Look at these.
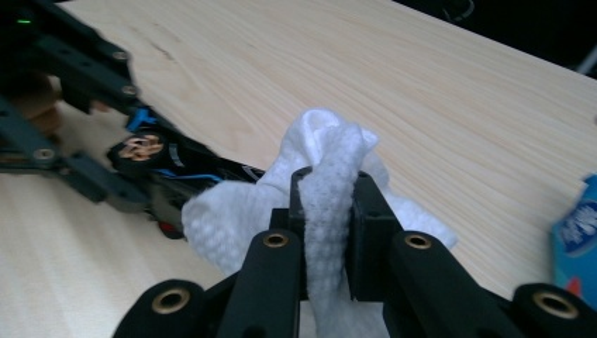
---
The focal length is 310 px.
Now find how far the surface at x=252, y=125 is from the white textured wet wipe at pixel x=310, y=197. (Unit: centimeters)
17.2 cm
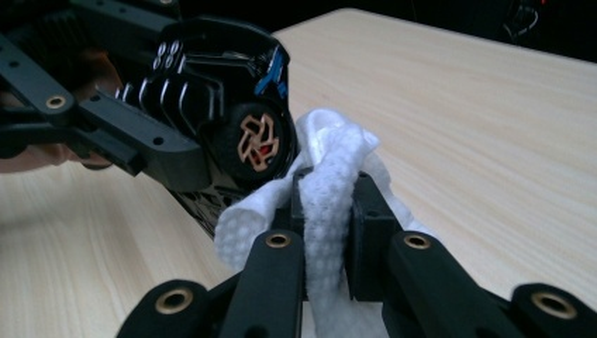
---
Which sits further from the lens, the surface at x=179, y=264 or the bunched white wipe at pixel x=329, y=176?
the surface at x=179, y=264
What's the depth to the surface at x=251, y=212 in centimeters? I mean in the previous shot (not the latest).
9.5 cm
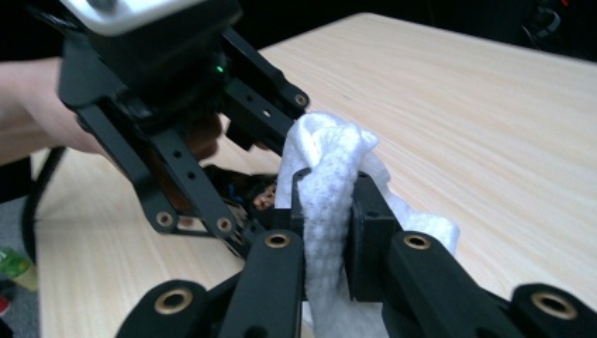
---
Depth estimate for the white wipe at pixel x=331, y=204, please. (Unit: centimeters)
7.8 cm
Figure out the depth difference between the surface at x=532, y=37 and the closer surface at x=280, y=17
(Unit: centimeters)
48.3 cm
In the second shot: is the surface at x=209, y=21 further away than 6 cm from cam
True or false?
true
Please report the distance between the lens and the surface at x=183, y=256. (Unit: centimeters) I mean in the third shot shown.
23.2 cm
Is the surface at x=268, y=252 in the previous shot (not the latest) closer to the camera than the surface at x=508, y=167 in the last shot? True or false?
true
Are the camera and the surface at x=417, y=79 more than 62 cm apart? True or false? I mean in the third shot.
false
